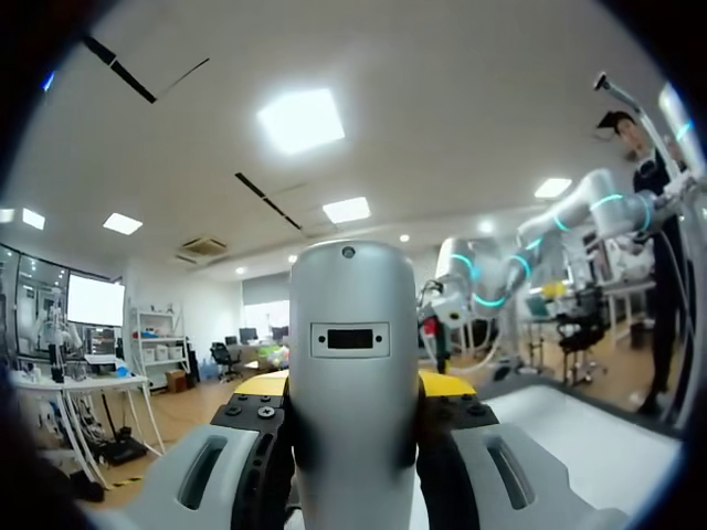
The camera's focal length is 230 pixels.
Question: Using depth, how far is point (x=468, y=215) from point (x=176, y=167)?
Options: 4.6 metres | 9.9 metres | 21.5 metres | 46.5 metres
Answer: 4.6 metres

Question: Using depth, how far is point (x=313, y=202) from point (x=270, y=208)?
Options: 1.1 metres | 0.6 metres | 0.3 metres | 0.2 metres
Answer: 0.6 metres

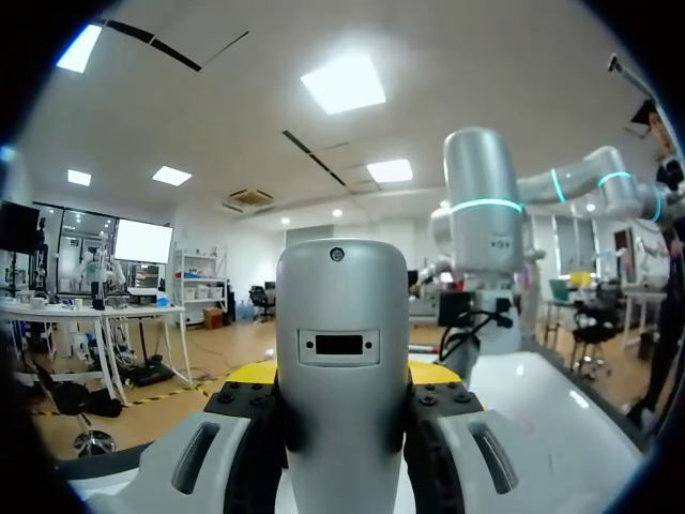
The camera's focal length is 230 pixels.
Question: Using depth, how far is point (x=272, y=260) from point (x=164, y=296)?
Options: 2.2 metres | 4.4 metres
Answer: 4.4 metres

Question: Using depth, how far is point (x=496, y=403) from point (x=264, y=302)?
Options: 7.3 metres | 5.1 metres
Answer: 5.1 metres

